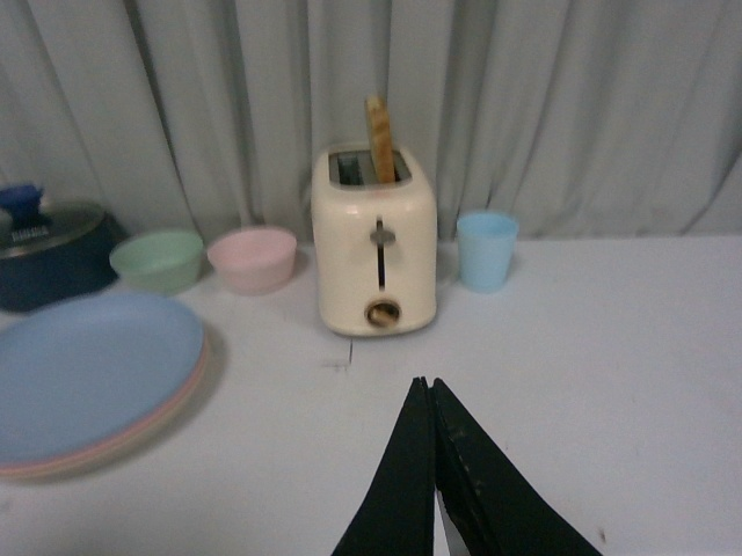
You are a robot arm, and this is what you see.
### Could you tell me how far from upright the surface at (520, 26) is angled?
6 degrees

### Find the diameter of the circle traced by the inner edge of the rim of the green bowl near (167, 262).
11 centimetres

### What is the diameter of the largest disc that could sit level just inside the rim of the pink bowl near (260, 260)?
11 centimetres

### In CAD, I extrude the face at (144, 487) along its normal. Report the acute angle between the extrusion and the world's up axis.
0 degrees

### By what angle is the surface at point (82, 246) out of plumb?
1 degree

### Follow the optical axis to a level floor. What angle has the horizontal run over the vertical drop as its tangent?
59 degrees

